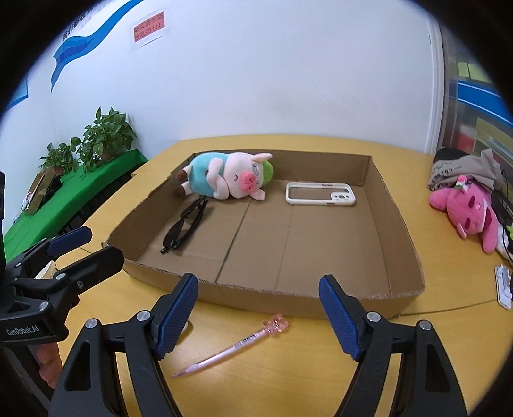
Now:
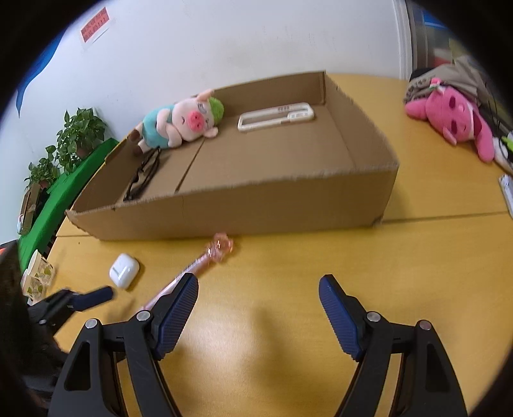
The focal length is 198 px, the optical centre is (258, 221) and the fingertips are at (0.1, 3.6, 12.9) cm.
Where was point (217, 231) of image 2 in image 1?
[275, 312]
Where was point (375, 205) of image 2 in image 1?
[399, 309]
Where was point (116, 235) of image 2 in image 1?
[153, 282]
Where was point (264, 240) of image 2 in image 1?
[313, 323]
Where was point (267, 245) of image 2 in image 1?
[315, 327]
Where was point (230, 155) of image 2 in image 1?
[279, 228]
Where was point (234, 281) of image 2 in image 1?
[281, 352]
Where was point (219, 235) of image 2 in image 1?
[277, 315]
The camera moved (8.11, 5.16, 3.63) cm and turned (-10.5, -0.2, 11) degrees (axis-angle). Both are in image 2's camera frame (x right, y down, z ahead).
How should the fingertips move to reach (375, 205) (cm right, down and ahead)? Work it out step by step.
Match in image 1: (399, 309)
Lens distortion: too large to triangulate
Estimated depth ≈ 15.0 cm
Right of the camera ≈ 10.2 cm
Down from the camera ≈ -1.4 cm
Offset = (right, down, depth) - fingertips = (10.2, -1.4, 15.0) - (0.1, 3.6, 12.9) = (10.1, -5.0, 2.1) cm
If I closed now, would that point be between the fingertips? no
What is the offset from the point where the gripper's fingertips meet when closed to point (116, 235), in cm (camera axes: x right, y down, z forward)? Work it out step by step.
Match in image 1: (153, 282)
Lens distortion: too large to triangulate
Estimated depth ≈ 23.3 cm
Right of the camera ≈ -20.5 cm
Down from the camera ≈ 1.9 cm
Offset = (right, down, depth) - fingertips = (-20.5, 1.9, 23.3) - (0.1, 3.6, 12.9) = (-20.6, -1.7, 10.4) cm
If I closed now, would that point be between the fingertips? no
